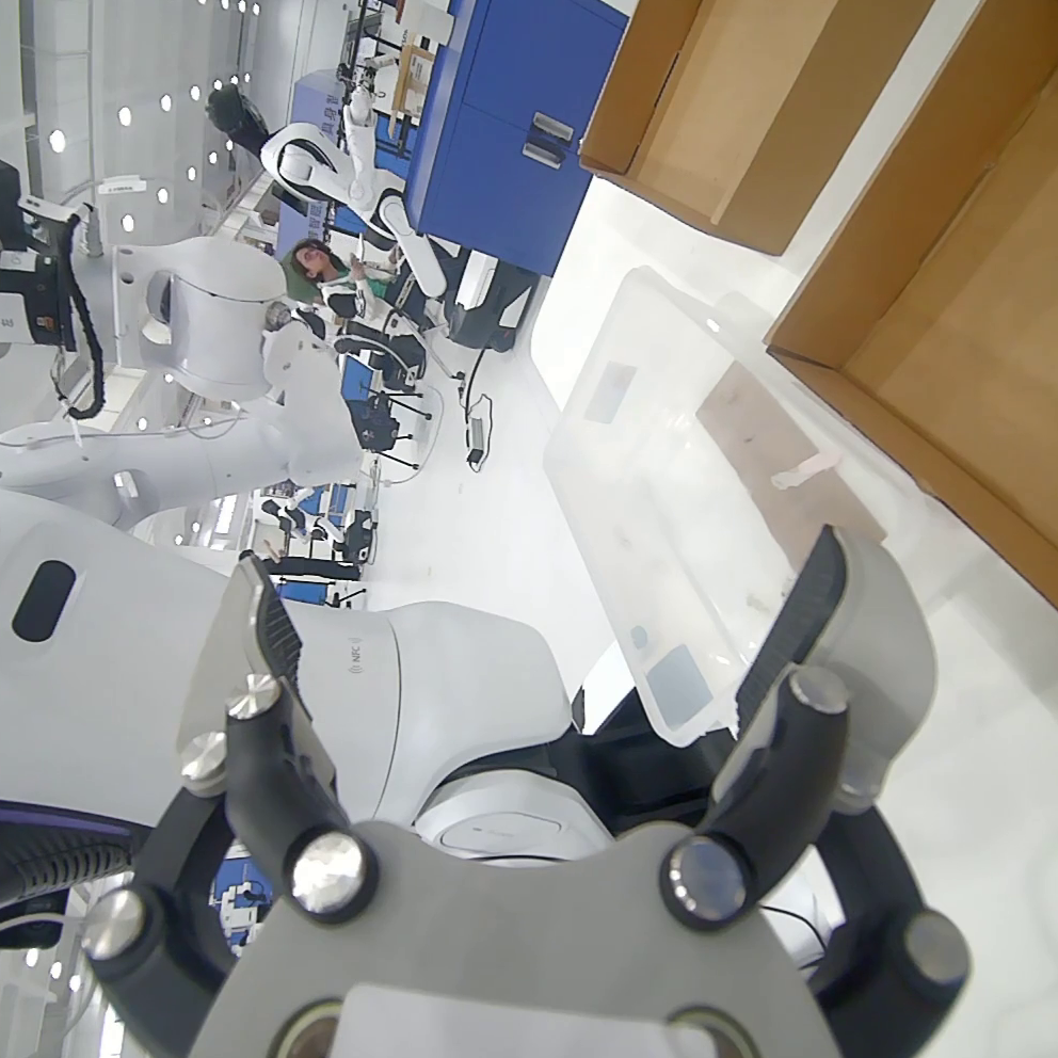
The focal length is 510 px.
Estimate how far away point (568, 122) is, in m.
1.314
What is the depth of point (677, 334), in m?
0.451
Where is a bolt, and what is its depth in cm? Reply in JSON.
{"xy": [114, 922], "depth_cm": 6.1}
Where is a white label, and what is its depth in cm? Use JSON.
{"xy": [5, 311], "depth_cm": 28.3}
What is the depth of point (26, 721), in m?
0.296
